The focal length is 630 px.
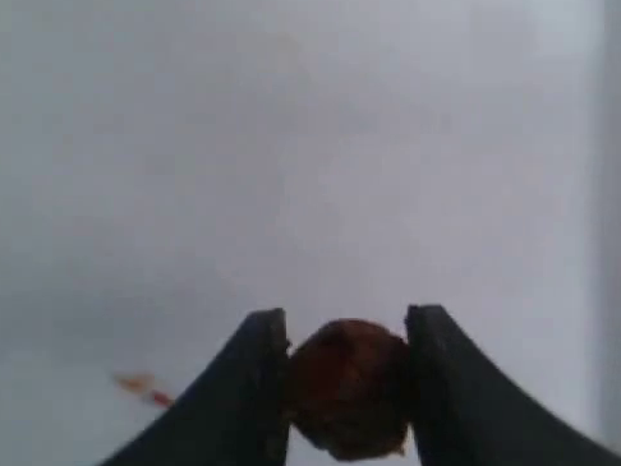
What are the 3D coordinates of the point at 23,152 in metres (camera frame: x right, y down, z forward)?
(-0.064, -0.018, 0.143)

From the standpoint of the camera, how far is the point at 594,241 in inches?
6.52

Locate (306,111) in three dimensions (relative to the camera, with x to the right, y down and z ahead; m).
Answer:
(-0.001, -0.029, 0.150)

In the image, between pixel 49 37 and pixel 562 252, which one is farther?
pixel 562 252

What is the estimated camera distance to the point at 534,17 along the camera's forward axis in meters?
0.154

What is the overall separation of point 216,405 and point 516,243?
0.104 meters

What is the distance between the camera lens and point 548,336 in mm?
168

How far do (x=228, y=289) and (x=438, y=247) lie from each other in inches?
2.12

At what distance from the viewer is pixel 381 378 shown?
0.114 meters

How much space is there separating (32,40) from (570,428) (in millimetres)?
130

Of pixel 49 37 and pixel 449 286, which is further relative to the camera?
pixel 449 286

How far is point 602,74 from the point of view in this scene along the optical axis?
0.159 metres

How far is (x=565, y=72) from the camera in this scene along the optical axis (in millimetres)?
158

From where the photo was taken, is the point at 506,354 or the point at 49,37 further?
the point at 506,354

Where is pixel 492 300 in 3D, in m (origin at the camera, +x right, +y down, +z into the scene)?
(0.048, 0.018, 0.165)

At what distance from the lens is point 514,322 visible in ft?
0.545

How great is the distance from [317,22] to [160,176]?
52 mm

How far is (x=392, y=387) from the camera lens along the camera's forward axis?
115 millimetres

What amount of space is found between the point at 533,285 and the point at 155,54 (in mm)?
111

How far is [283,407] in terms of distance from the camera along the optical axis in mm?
113

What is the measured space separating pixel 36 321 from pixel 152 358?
0.027 meters
